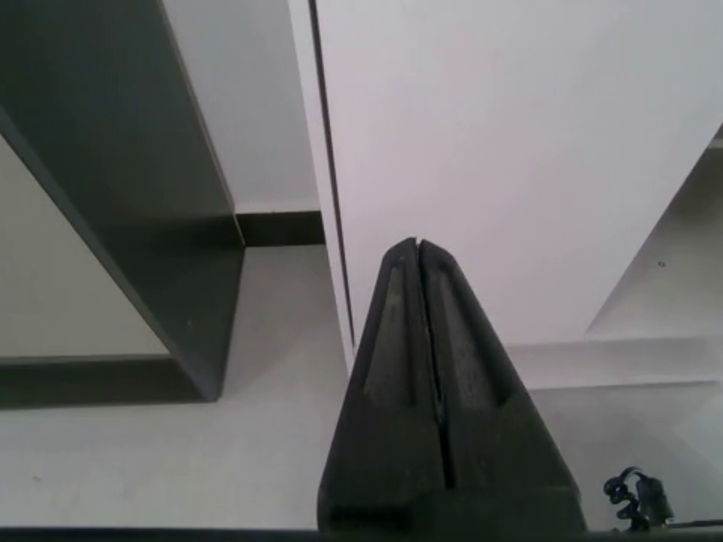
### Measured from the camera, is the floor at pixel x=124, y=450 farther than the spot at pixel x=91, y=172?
Yes.

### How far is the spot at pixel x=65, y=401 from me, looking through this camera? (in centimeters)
Around 67.1 centimeters.

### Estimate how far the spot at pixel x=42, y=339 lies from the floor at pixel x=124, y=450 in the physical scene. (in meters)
Around 0.199 meters.

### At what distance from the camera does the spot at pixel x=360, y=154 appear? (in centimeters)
Around 33.8 centimeters.

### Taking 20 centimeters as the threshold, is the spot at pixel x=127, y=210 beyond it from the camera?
Yes.

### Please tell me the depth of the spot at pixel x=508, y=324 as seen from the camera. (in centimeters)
Around 51.8 centimeters.

